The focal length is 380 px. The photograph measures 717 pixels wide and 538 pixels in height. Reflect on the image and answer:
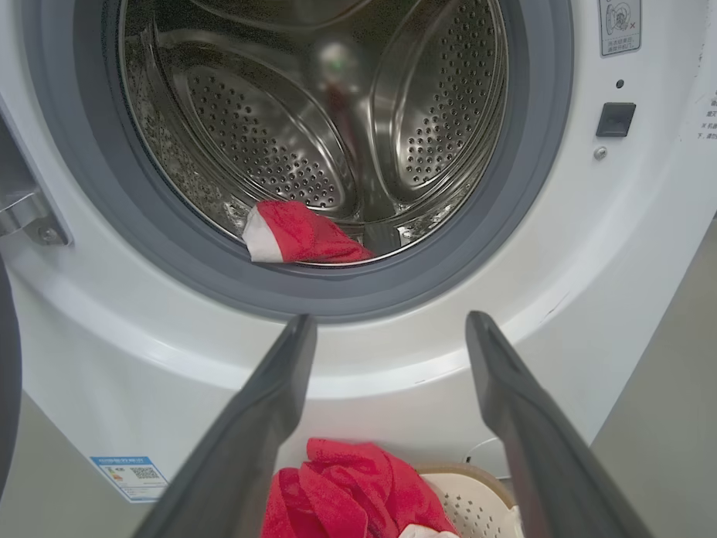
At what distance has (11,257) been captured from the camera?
28.3 cm

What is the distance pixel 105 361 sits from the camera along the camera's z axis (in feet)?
1.104

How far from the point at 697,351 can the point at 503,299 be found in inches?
23.53

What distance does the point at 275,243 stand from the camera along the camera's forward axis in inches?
13.90

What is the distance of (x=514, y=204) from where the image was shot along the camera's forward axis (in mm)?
265

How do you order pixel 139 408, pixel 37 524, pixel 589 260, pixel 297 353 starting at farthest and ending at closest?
1. pixel 37 524
2. pixel 139 408
3. pixel 589 260
4. pixel 297 353

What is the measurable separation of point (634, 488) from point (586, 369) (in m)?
0.263

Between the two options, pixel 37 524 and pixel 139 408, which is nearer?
pixel 139 408

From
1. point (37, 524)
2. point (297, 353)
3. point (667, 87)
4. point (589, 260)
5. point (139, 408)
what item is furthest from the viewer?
point (37, 524)

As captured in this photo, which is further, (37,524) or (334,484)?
(37,524)

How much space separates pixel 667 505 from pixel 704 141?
47.2 centimetres

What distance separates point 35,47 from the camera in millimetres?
217

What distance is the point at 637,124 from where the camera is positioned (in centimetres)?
23.1

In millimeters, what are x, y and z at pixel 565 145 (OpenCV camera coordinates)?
(141, -84, 243)

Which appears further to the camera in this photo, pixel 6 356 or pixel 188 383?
pixel 188 383

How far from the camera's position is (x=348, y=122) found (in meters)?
0.544

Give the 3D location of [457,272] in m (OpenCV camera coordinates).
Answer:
(0.081, 0.003, 0.302)

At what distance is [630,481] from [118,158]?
0.665m

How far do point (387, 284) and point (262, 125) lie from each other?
0.354m

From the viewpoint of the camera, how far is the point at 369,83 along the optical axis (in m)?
0.504

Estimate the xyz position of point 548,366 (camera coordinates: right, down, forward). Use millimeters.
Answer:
(178, 92, 339)

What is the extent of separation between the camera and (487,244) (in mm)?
285

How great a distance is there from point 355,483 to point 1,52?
41.9 cm
